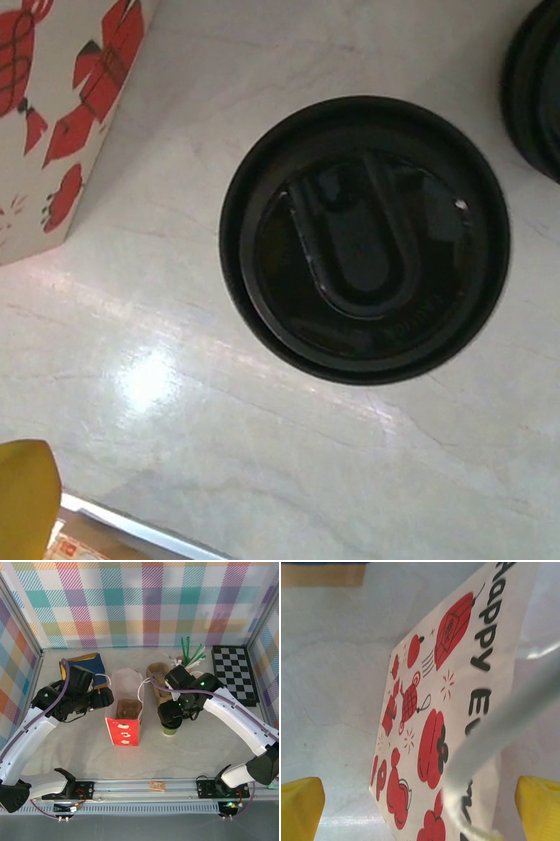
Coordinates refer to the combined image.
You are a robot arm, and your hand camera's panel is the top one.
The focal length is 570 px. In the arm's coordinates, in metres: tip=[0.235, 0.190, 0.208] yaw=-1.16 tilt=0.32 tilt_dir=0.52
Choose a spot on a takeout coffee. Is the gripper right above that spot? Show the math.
Takeout coffee: at (364, 238)
Where the gripper would land: (345, 338)
Error right in the picture ≈ 0.006 m
Error up in the picture ≈ 0.030 m
Picture right, in the arm's axes = (cos(yaw), sin(yaw)) = (cos(-1.16), sin(-1.16)) = (0.399, -0.917)
Picture up, in the arm's axes = (-sin(yaw), cos(yaw)) = (0.917, 0.399)
Move = error right * picture right + error up * picture up = 0.006 * (0.399, -0.917) + 0.030 * (0.917, 0.399) = (0.030, 0.006) m
Target = tip + move = (0.235, 0.190) + (0.030, 0.006) = (0.265, 0.196) m
Length of the move = sqrt(0.030^2 + 0.006^2) = 0.031 m
Lined up (within 0.02 m)? 0.031 >= 0.02, so no
